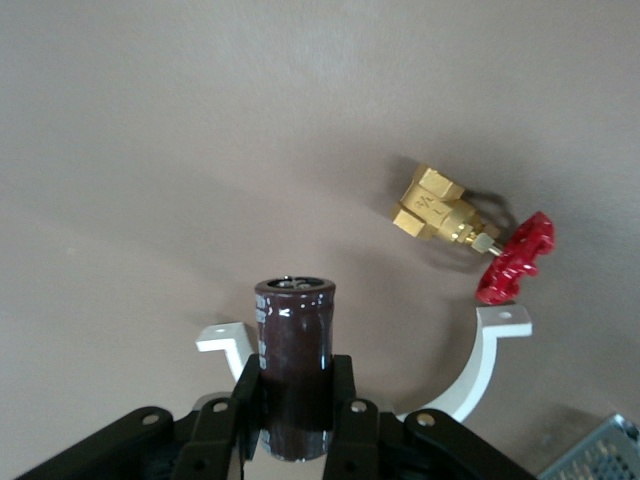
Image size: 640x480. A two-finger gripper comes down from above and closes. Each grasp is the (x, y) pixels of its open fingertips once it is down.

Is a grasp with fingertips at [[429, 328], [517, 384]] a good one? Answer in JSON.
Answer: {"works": true}

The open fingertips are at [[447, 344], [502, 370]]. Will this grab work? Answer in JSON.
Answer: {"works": true}

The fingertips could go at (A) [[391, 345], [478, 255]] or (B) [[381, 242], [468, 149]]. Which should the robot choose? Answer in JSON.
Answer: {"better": "B", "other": "finger_hits_object"}

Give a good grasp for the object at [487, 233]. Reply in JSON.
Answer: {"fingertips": [[455, 300], [540, 182]]}

